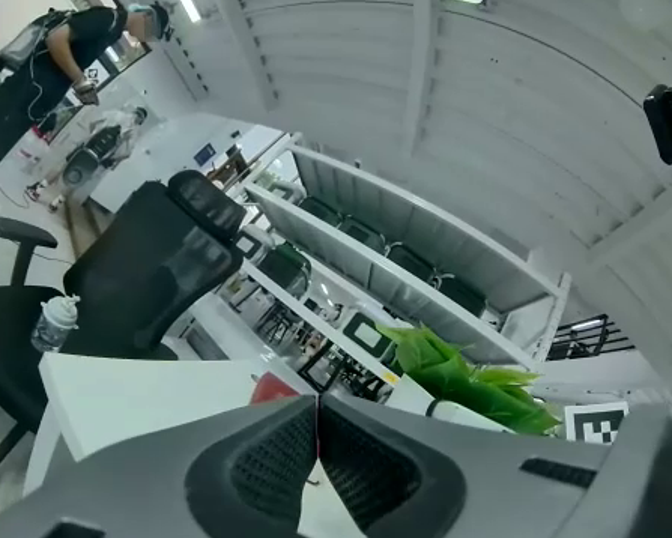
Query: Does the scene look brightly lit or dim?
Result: Fairly brightly lit
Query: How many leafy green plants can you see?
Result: Just one
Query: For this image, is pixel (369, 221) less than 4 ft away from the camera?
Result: No
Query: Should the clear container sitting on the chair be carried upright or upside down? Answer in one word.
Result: Upright
